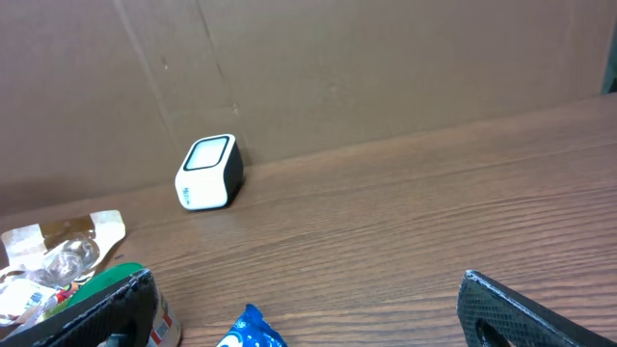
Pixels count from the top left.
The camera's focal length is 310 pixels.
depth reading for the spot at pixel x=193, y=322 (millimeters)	322
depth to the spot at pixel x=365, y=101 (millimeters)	587
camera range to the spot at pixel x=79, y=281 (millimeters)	414
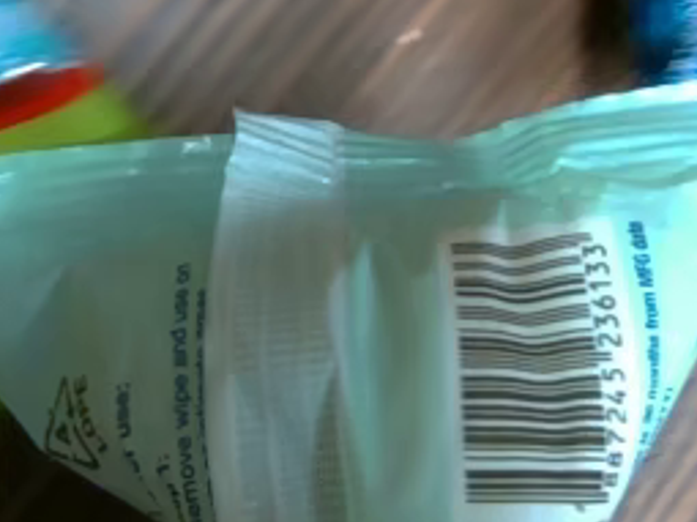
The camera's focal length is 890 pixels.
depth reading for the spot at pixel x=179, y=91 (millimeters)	120
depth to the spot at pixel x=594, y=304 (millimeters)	71
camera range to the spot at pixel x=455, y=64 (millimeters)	128
